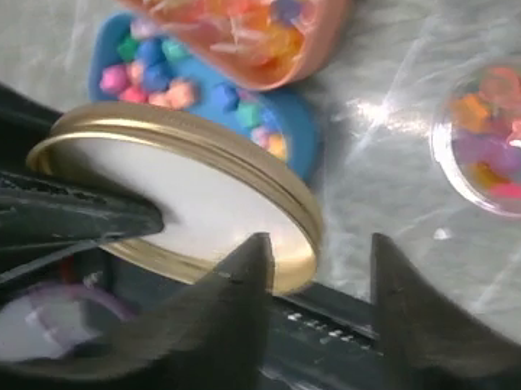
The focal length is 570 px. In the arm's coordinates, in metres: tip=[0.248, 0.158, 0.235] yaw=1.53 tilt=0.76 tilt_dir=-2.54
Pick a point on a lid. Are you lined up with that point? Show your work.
Lid: at (217, 188)
Where the gripper would land, going straight down: (321, 246)
Offset right in the image ≈ -0.025 m
Offset up in the image ≈ 0.015 m
Image right, in the arm's axes = (cos(yaw), sin(yaw)) = (cos(1.53), sin(1.53)) = (0.041, 0.999)
Image up, in the arm's axes = (-sin(yaw), cos(yaw)) = (-0.999, 0.041)
Move = offset right · image right + offset up · image up = -0.025 · (0.041, 0.999) + 0.015 · (-0.999, 0.041) = (-0.016, -0.024) m
New position = tip + move = (0.248, 0.158) + (-0.016, -0.024) = (0.232, 0.134) m
Distance to move = √((-0.016)² + (-0.024)²) = 0.029 m
Lined up (within 0.02 m)? 0.029 ≥ 0.02, so no
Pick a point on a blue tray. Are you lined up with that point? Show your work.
Blue tray: at (285, 111)
Where the gripper would land, going straight down: (321, 246)
Offset right in the image ≈ -0.145 m
Offset up in the image ≈ -0.006 m (measured in the arm's xy plane; from this camera angle, the point appears above the landing spot)
Image right, in the arm's axes = (cos(yaw), sin(yaw)) = (cos(1.53), sin(1.53)) = (0.041, 0.999)
Image up, in the arm's axes = (-sin(yaw), cos(yaw)) = (-0.999, 0.041)
Move = offset right · image right + offset up · image up = -0.145 · (0.041, 0.999) + (-0.006) · (-0.999, 0.041) = (0.000, -0.145) m
New position = tip + move = (0.248, 0.158) + (0.000, -0.145) = (0.248, 0.013) m
Distance to move = √(0.000² + (-0.145)²) = 0.145 m
Lined up (within 0.02 m)? 0.145 ≥ 0.02, so no
